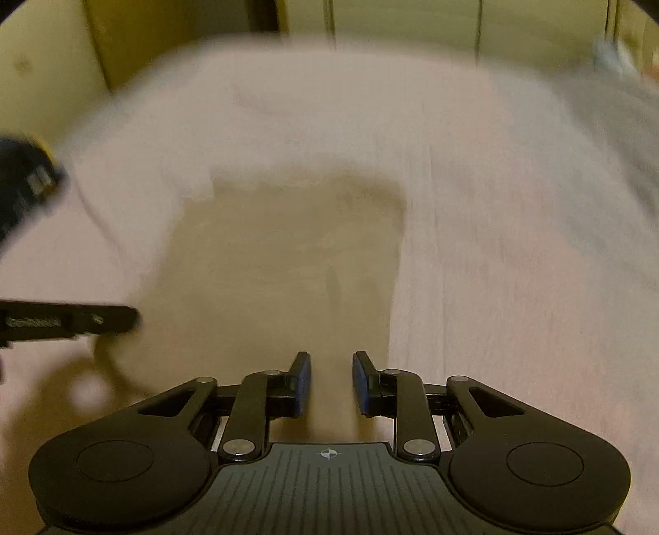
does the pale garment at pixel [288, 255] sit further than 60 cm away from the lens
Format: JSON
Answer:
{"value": false}
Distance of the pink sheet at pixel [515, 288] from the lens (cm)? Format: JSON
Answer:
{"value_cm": 21.9}
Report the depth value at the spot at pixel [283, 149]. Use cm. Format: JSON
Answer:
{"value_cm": 36.5}
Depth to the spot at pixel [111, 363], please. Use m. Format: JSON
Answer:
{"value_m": 0.198}
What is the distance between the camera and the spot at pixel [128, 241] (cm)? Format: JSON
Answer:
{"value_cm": 29.1}
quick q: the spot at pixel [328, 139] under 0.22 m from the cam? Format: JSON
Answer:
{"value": false}
